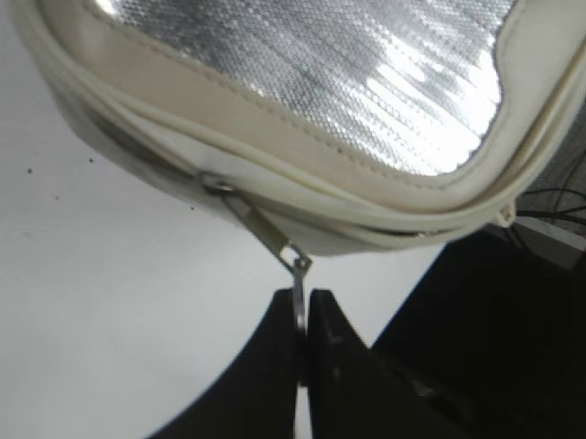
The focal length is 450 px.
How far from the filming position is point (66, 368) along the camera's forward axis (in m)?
0.246

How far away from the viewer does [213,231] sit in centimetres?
26.2

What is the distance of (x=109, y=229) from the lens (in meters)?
0.247

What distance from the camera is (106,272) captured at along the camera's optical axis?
248mm

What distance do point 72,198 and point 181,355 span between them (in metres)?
0.107

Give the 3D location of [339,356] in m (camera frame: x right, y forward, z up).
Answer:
(0.009, 0.085, -0.029)

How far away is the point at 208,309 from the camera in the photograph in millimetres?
264

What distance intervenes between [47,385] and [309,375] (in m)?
0.200

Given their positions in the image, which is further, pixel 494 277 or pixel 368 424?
pixel 494 277

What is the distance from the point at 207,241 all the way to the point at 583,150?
100.5 centimetres

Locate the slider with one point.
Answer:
(215, 182)

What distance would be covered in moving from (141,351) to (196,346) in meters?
0.030

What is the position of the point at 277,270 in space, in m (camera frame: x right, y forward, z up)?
(-0.009, 0.273, -0.040)

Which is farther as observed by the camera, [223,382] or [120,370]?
[120,370]

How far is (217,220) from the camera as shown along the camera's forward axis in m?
0.262

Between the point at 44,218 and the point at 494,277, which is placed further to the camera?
the point at 494,277

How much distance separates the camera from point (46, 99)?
23.6 centimetres

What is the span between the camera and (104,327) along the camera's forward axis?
249 mm
